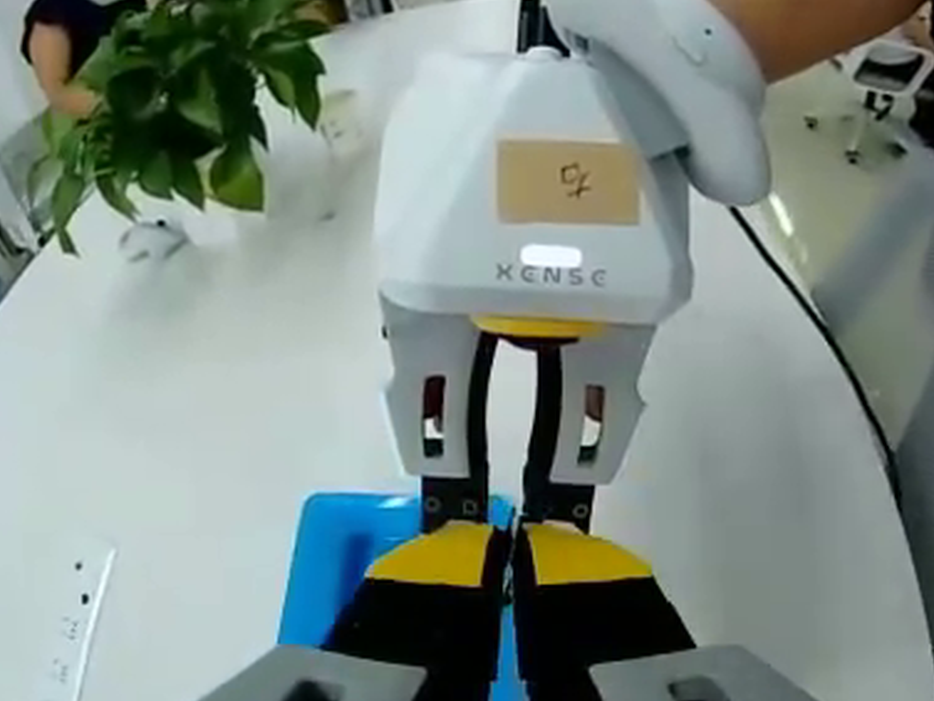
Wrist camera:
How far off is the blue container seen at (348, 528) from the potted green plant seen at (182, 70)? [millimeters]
414 mm
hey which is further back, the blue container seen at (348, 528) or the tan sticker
The blue container
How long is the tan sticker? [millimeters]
24 mm
